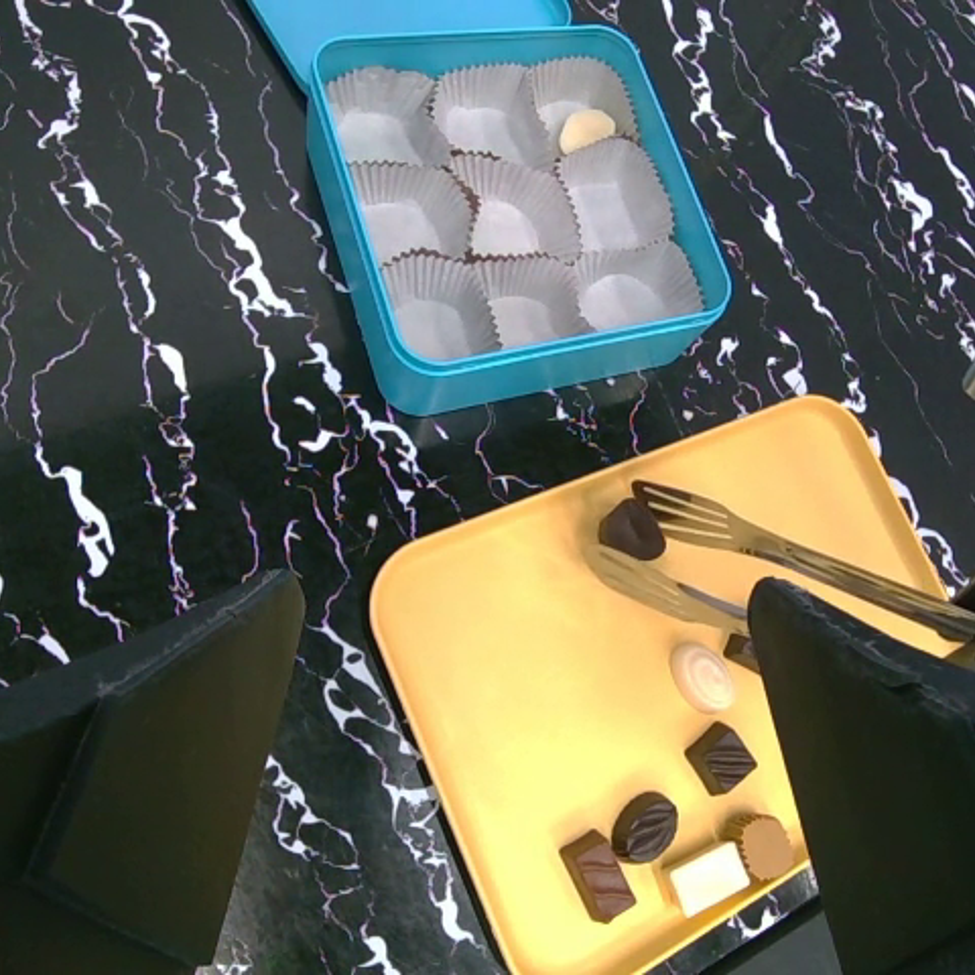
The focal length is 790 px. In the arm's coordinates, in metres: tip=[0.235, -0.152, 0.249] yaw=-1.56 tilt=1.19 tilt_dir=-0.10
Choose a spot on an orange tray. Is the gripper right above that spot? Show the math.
Orange tray: at (547, 711)
Spot straight below the gripper: (391, 685)
Offset right in the picture ~ 0.077 m
Offset up in the picture ~ -0.009 m
Picture right, in the arm's axes = (cos(yaw), sin(yaw)) = (cos(-1.56), sin(-1.56)) = (0.011, -1.000)
Picture up, in the arm's axes = (-sin(yaw), cos(yaw)) = (1.000, 0.011)
Move = offset right * picture right + offset up * picture up = 0.077 * (0.011, -1.000) + (-0.009) * (1.000, 0.011) = (-0.008, -0.077) m
Goal = tip + move = (0.235, -0.152) + (-0.008, -0.077) = (0.227, -0.229) m
Length of the move = sqrt((-0.008)**2 + (-0.077)**2) = 0.077 m
Lined up (within 0.02 m)? 0.077 >= 0.02, so no
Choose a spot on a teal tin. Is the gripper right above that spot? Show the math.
Teal tin: at (417, 380)
Spot straight below the gripper: (391, 685)
Offset right in the picture ~ -0.001 m
Offset up in the picture ~ 0.134 m
Picture right, in the arm's axes = (cos(yaw), sin(yaw)) = (cos(-1.56), sin(-1.56)) = (0.011, -1.000)
Picture up, in the arm's axes = (-sin(yaw), cos(yaw)) = (1.000, 0.011)
Move = offset right * picture right + offset up * picture up = -0.001 * (0.011, -1.000) + 0.134 * (1.000, 0.011) = (0.134, 0.002) m
Goal = tip + move = (0.235, -0.152) + (0.134, 0.002) = (0.369, -0.150) m
Length of the move = sqrt(0.134**2 + 0.002**2) = 0.134 m
Lined up (within 0.02 m)? 0.134 >= 0.02, so no
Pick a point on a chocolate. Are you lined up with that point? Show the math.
Chocolate: at (646, 821)
Spot straight below the gripper: (391, 685)
Offset right in the picture ~ 0.122 m
Offset up in the picture ~ -0.058 m
Picture right, in the arm's axes = (cos(yaw), sin(yaw)) = (cos(-1.56), sin(-1.56)) = (0.011, -1.000)
Picture up, in the arm's axes = (-sin(yaw), cos(yaw)) = (1.000, 0.011)
Move = offset right * picture right + offset up * picture up = 0.122 * (0.011, -1.000) + (-0.058) * (1.000, 0.011) = (-0.057, -0.123) m
Goal = tip + move = (0.235, -0.152) + (-0.057, -0.123) = (0.178, -0.275) m
Length of the move = sqrt((-0.057)**2 + (-0.123)**2) = 0.136 m
Lined up (within 0.02 m)? 0.136 >= 0.02, so no
